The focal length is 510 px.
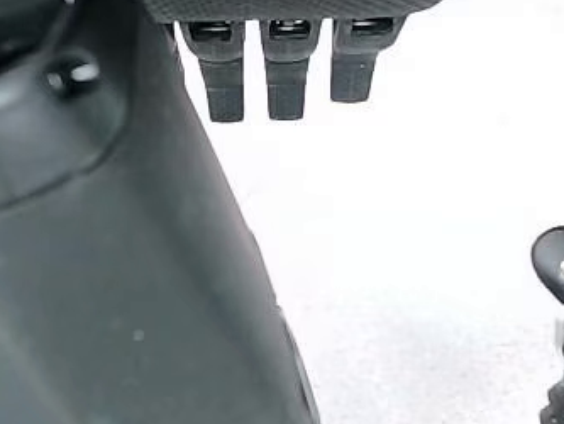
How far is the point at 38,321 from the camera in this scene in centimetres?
5.9

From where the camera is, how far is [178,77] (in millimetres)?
63

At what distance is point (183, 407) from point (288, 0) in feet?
0.20

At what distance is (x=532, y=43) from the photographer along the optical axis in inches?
20.85

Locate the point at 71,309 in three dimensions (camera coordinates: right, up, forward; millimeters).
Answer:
(-25, -11, 59)

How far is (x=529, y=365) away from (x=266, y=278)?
0.53m

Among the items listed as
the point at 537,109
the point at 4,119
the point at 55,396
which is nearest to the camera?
the point at 4,119

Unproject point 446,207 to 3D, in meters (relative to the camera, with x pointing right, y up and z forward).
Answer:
(0.169, 0.007, 0.557)

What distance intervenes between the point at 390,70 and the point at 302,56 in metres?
0.46

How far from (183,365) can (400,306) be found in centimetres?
52.8

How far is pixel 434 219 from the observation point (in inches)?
22.09

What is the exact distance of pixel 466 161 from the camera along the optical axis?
0.55m

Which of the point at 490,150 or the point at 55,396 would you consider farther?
the point at 490,150

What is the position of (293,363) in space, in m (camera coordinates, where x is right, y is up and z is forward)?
(0.002, -0.024, 0.084)

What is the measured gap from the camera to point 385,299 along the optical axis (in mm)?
578

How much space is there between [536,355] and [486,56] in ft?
0.97

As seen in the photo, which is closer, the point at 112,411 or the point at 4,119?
the point at 4,119

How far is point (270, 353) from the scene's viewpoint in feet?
0.25

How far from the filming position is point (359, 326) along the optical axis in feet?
1.93

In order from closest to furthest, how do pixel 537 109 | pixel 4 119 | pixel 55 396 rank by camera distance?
pixel 4 119 < pixel 55 396 < pixel 537 109

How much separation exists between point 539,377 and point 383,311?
5.88 inches

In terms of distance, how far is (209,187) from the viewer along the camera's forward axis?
2.54 inches

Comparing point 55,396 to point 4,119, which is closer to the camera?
point 4,119
